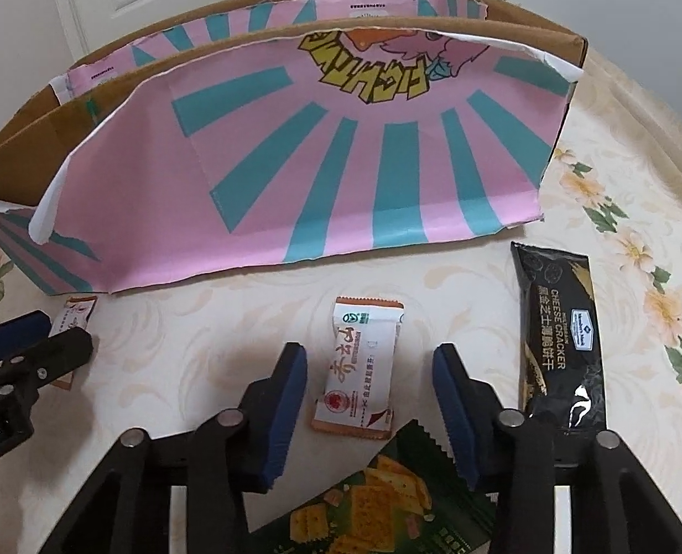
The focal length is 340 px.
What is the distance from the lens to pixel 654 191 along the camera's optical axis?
0.556ft

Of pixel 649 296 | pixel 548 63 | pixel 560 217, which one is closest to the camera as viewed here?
pixel 548 63

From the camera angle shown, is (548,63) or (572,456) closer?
(572,456)

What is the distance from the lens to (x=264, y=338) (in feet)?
0.448

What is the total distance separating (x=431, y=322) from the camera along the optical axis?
0.437 feet

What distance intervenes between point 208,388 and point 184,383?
0.039ft

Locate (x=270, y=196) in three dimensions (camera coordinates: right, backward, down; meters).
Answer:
(-0.028, -0.129, -0.031)

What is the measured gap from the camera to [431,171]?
0.418ft

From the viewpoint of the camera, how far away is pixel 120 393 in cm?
12.5

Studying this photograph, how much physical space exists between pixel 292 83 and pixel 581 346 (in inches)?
5.62

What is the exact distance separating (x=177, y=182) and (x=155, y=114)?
3.0cm

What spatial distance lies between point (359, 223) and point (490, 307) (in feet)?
0.220

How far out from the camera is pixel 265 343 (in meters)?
0.135

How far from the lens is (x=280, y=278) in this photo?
0.502 feet

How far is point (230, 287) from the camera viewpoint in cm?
15.3

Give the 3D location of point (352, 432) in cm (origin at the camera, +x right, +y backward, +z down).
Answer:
(0.3, -11.0, 5.4)

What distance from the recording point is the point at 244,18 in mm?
188

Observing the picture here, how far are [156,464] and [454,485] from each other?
0.285 ft

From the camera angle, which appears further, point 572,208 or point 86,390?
point 572,208

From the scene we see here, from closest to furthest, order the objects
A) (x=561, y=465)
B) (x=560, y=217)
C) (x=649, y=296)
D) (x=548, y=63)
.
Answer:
(x=561, y=465), (x=548, y=63), (x=649, y=296), (x=560, y=217)

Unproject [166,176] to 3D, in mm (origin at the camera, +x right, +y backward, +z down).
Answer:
(-65, -110, -36)

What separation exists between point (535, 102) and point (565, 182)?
10.4 centimetres
